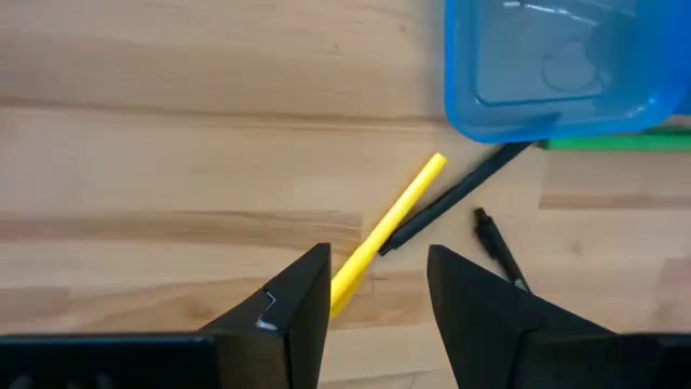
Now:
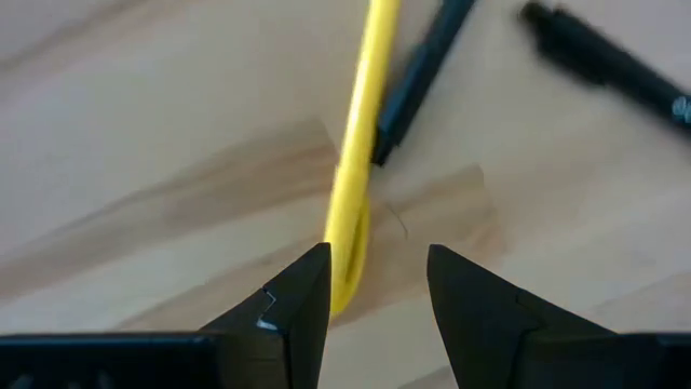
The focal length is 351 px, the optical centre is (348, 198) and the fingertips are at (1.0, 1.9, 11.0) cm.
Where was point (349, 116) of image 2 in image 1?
[381, 221]
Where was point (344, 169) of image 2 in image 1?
[363, 248]
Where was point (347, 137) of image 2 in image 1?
[375, 236]
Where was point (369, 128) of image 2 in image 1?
[389, 237]
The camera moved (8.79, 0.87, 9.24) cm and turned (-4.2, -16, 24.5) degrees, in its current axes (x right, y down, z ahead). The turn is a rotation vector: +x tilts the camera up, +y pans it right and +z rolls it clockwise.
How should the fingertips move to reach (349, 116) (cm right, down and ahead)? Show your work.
Match in image 1: (381, 221)
Lens distortion: small
Corrected for the turn = (381, 221) rotated by (4.2, 16, -24.5) degrees = (484, 158)
Parallax in x = 484 - 349 = 135 px
Pixels from centre = 484 - 348 = 136 px
Depth = (focal length * move right - pixels from centre * move ahead) / parallax = (351 * 8.79 - 136 * 9.24) / 135 = (3085.29 - 1256.64) / 135 = 1828.65 / 135 = 13.5 cm
Right of the camera = (x - centre x) * depth / focal length = (349 - 348) * 13.5 / 351 = 0.0 cm
Down from the camera = (y - centre y) * depth / focal length = (116 - 198) * 13.5 / 351 = -3.2 cm
From the fingertips = (right, down, depth) - fingertips = (0.0, -3.2, 13.5) - (1.0, 1.9, 11.0) = (-1.0, -5.1, 2.5) cm
Would the fingertips close on that exact spot? no
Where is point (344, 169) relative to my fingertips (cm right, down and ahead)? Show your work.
Match in image 1: (363, 248)
Lens distortion: small
Corrected for the turn = (363, 248) rotated by (4.2, 16, -24.5) degrees = (477, 192)
Parallax in x = 477 - 344 = 133 px
Pixels from centre = 477 - 348 = 129 px
Depth = (focal length * move right - pixels from centre * move ahead) / parallax = (351 * 8.79 - 129 * 9.24) / 133 = (3085.29 - 1191.96) / 133 = 1893.33 / 133 = 14.2 cm
Right of the camera = (x - centre x) * depth / focal length = (344 - 348) * 14.2 / 351 = -0.2 cm
Down from the camera = (y - centre y) * depth / focal length = (169 - 198) * 14.2 / 351 = -1.2 cm
From the fingertips = (right, down, depth) - fingertips = (-0.2, -1.2, 14.2) - (1.0, 1.9, 11.0) = (-1.2, -3.1, 3.2) cm
Would the fingertips close on that exact spot? no
